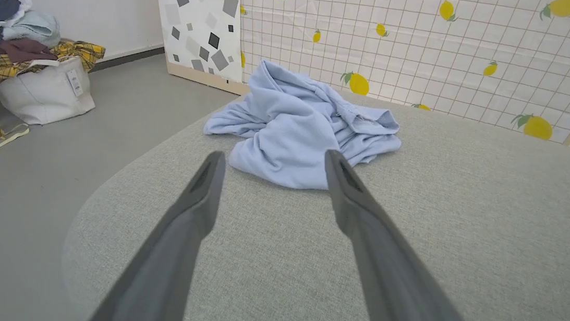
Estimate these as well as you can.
Give the depth of the white bag at (41, 93) relative to the camera.
Options: 1360 mm | 863 mm
Answer:
863 mm
Which lies at the greater depth: pixel (15, 197) or pixel (141, 131)?
Options: pixel (15, 197) | pixel (141, 131)
Answer:
pixel (141, 131)
Check whether the distance from the camera to pixel (411, 43) is below 440 mm.
Options: Yes | No
Answer:
No
